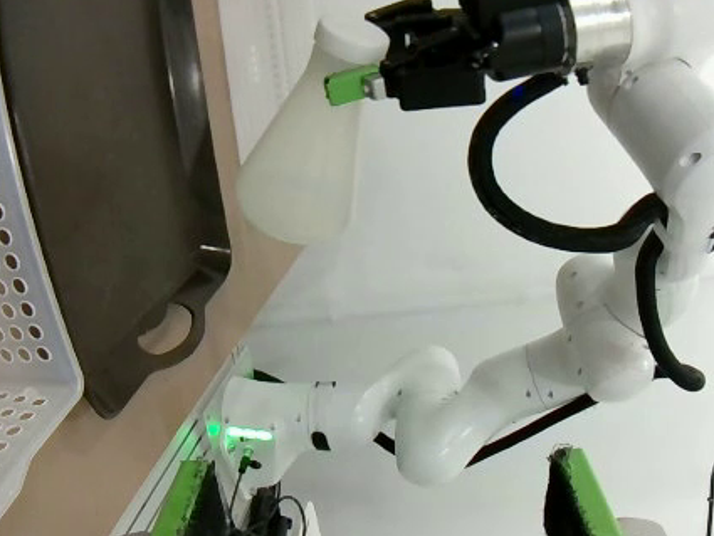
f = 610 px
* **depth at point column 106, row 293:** 0.420 m.
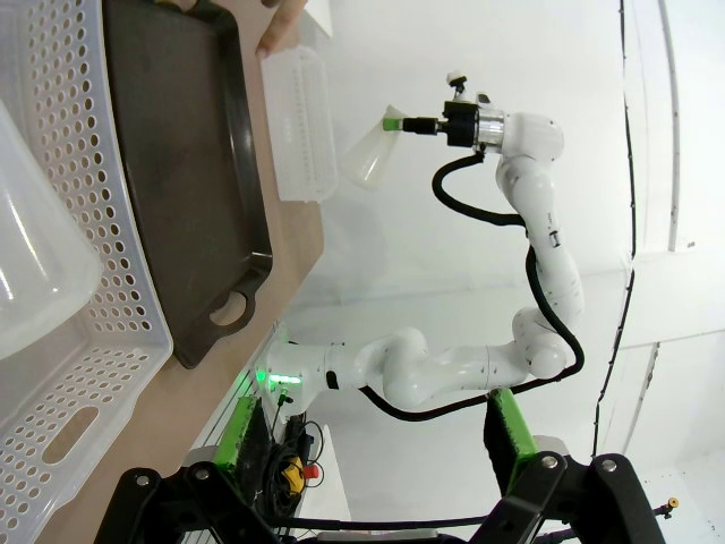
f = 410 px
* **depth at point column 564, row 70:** 1.326 m.
